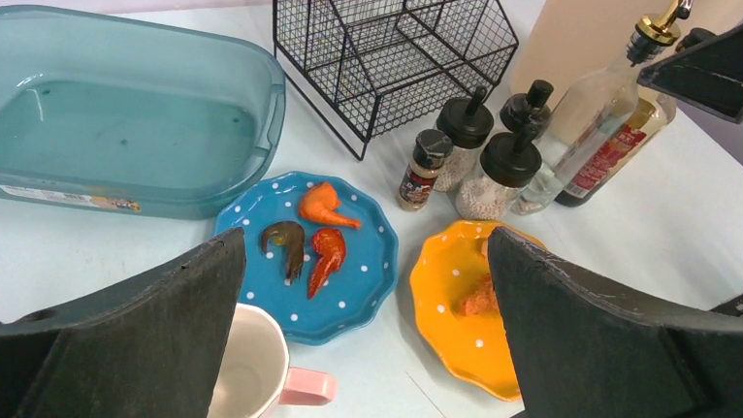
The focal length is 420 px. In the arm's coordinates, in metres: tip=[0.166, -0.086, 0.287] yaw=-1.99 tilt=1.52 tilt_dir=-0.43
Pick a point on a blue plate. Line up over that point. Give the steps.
Blue plate: pixel (342, 306)
Going straight down, the gripper lands at: (325, 370)
Gap right in the image ~ 0.019 m
Gap up in the image ~ 0.082 m
Image right, in the arm's axes = (cos(yaw), sin(yaw)) = (cos(-1.99), sin(-1.99)) = (-0.407, -0.913)
Image up, in the arm's axes = (-sin(yaw), cos(yaw)) = (0.913, -0.407)
Move = gap right * image right + gap up * image up = 0.019 * (-0.407, -0.913) + 0.082 * (0.913, -0.407) = (0.067, -0.051) m
Goal = tip + move = (0.166, -0.086) + (0.067, -0.051) = (0.233, -0.137) m
Length of the move = sqrt(0.067**2 + (-0.051)**2) = 0.084 m
Already lined up (within 0.02 m)? 0.084 >= 0.02, so no
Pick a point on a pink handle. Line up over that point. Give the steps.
Pink handle: pixel (308, 389)
Going straight down, the gripper lands at: (325, 370)
Gap right in the image ~ -0.011 m
Gap up in the image ~ -0.012 m
Image right, in the arm's axes = (cos(yaw), sin(yaw)) = (cos(-1.99), sin(-1.99)) = (-0.407, -0.913)
Image up, in the arm's axes = (-sin(yaw), cos(yaw)) = (0.913, -0.407)
Move = gap right * image right + gap up * image up = -0.011 * (-0.407, -0.913) + (-0.012) * (0.913, -0.407) = (-0.006, 0.015) m
Goal = tip + move = (0.166, -0.086) + (-0.006, 0.015) = (0.160, -0.071) m
Length of the move = sqrt((-0.006)**2 + 0.015**2) = 0.016 m
Already lined up (within 0.02 m)? 0.016 < 0.02, so yes
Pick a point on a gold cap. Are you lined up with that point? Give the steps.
Gold cap: pixel (657, 25)
Going straight down, the gripper lands at: (325, 370)
Gap right in the image ~ 0.253 m
Gap up in the image ~ 0.245 m
Image right, in the arm's axes = (cos(yaw), sin(yaw)) = (cos(-1.99), sin(-1.99)) = (-0.407, -0.913)
Image up, in the arm's axes = (-sin(yaw), cos(yaw)) = (0.913, -0.407)
Move = gap right * image right + gap up * image up = 0.253 * (-0.407, -0.913) + 0.245 * (0.913, -0.407) = (0.121, -0.331) m
Goal = tip + move = (0.166, -0.086) + (0.121, -0.331) = (0.287, -0.417) m
Length of the move = sqrt(0.121**2 + (-0.331)**2) = 0.352 m
Lined up (within 0.02 m)? 0.352 >= 0.02, so no
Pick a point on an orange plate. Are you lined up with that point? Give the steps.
Orange plate: pixel (466, 339)
Going straight down, the gripper lands at: (325, 370)
Gap right in the image ~ 0.146 m
Gap up in the image ~ 0.055 m
Image right, in the arm's axes = (cos(yaw), sin(yaw)) = (cos(-1.99), sin(-1.99)) = (-0.407, -0.913)
Image up, in the arm's axes = (-sin(yaw), cos(yaw)) = (0.913, -0.407)
Move = gap right * image right + gap up * image up = 0.146 * (-0.407, -0.913) + 0.055 * (0.913, -0.407) = (-0.009, -0.156) m
Goal = tip + move = (0.166, -0.086) + (-0.009, -0.156) = (0.157, -0.242) m
Length of the move = sqrt((-0.009)**2 + (-0.156)**2) = 0.156 m
Lined up (within 0.02 m)? 0.156 >= 0.02, so no
